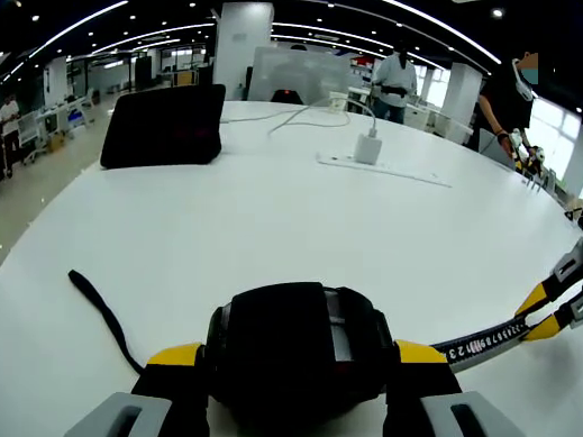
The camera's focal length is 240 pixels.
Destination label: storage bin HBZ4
1. How far is the surface at <383, 171> beyond the surface at <120, 370> as seen from the camera, in cm?
31.8 centimeters
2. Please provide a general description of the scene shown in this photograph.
The photograph shows a large white tabletop in a spacious, brightly lit office or workshop, with a dark object held at the front by a gripper with yellow and black parts. A black item stands toward the far left of the table, and a white charger-like block with a cable sits further back. Several people, pillars and other furniture are visible in the background.
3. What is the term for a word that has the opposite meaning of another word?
A word with the opposite meaning of another word is called an antonym.
4. Depth of the surface at <211, 408> from the viewer, in cm?
10.4 centimeters
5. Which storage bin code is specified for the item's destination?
The specified storage bin code is HBZ4.
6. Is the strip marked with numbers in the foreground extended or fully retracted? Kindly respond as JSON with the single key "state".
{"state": "extended"}
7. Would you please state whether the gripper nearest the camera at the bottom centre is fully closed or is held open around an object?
The gripper is held partly open around a dark object.
8. Find the depth of the surface at <371, 170>. Report lengths in cm.
42.6 centimeters
9. How far is the black tape measure case near <299, 349> from me, looking through this camera, in cm?
7.0 centimeters
